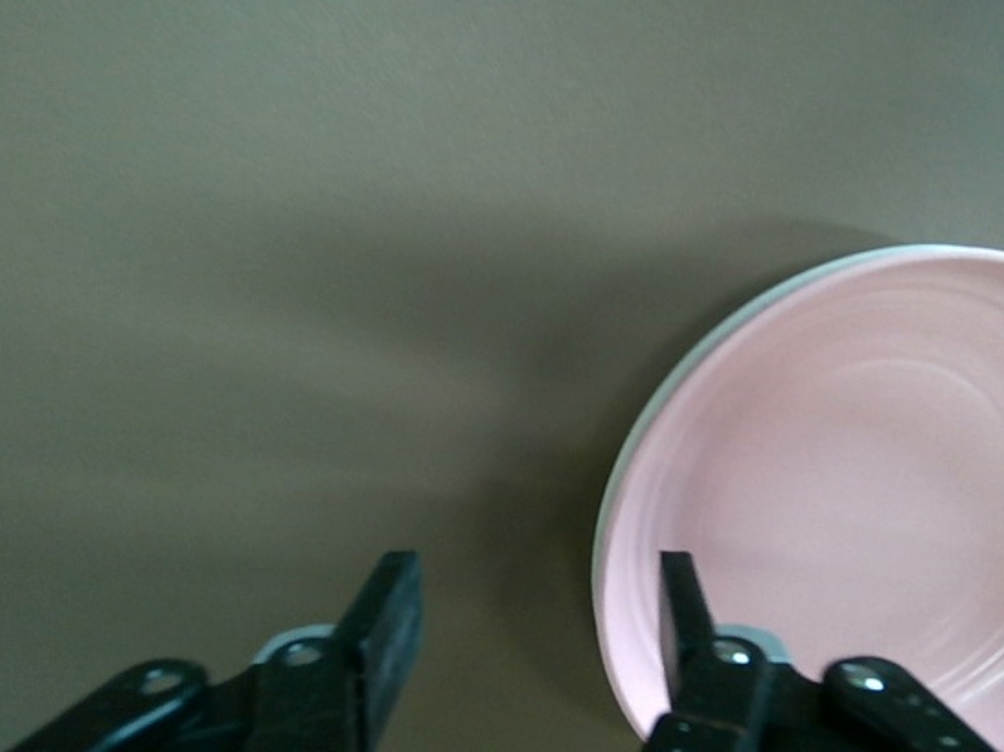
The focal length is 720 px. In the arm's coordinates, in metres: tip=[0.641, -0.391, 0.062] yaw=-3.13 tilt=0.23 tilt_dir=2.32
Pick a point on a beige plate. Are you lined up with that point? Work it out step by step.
Beige plate: at (637, 444)
Going straight down, the gripper lands at: (515, 462)
Offset right in the image ≈ 0.035 m
Offset up in the image ≈ 0.012 m
Image right, in the arm's axes = (cos(yaw), sin(yaw)) = (cos(-3.13), sin(-3.13)) = (-1.000, -0.012)
Image up, in the arm's axes = (-sin(yaw), cos(yaw)) = (0.012, -1.000)
Move = offset right × image right + offset up × image up = 0.035 × (-1.000, -0.012) + 0.012 × (0.012, -1.000) = (-0.035, -0.012) m
New position = tip + move = (0.641, -0.391) + (-0.035, -0.012) = (0.606, -0.403) m
Length of the move = √((-0.035)² + (-0.012)²) = 0.037 m
Lined up (within 0.02 m)? 0.037 ≥ 0.02, so no
